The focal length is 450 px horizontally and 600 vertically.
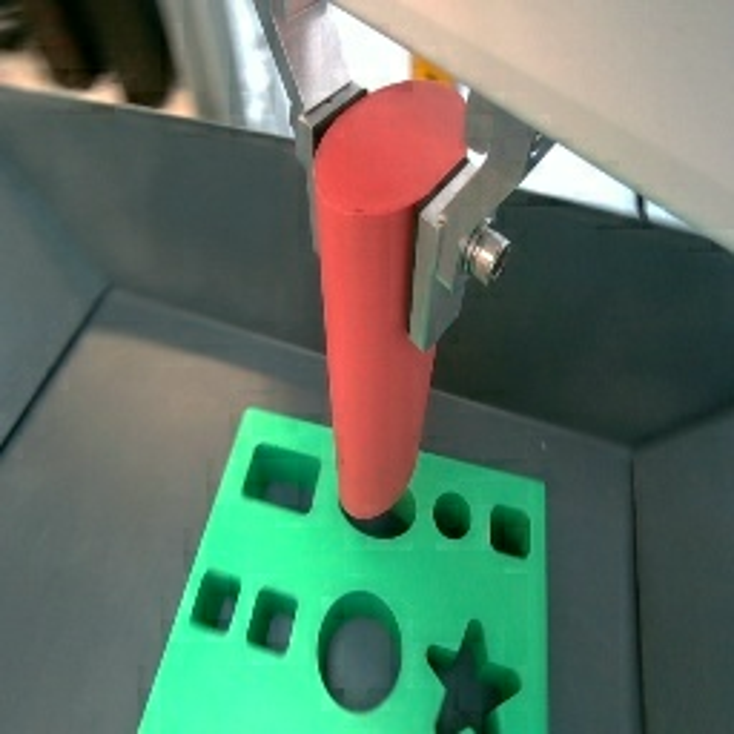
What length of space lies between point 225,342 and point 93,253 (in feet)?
0.53

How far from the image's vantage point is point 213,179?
374 millimetres

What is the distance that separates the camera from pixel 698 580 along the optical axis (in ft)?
0.98

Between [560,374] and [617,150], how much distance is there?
0.33 meters

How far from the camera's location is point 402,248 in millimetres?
113

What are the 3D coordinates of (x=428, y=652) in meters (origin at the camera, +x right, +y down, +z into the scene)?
(0.044, 0.134, 0.278)

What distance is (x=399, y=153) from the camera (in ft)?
0.38

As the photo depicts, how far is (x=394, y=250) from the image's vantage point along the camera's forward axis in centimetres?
11.3

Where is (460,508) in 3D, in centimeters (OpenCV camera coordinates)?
(7.3, 7.7, 32.3)

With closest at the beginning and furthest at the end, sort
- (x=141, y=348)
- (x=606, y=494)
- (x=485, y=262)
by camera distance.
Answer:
(x=485, y=262) → (x=606, y=494) → (x=141, y=348)

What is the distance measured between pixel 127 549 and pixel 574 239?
0.38 meters

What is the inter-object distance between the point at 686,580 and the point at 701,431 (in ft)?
0.29

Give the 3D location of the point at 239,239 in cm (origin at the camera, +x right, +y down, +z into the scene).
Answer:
(-10.6, -8.5, 39.8)

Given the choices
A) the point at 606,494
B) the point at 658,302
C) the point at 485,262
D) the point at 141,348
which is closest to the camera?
the point at 485,262

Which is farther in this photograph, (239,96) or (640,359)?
(239,96)

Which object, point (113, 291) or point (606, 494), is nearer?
point (606, 494)

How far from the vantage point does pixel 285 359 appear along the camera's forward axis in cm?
43.4

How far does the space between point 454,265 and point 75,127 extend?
16.08 inches

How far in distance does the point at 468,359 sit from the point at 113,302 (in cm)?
37.1

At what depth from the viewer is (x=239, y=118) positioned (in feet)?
1.38

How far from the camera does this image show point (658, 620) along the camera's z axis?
12.08 inches

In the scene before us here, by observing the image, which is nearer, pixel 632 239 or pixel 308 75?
pixel 308 75

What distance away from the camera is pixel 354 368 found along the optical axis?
0.14m
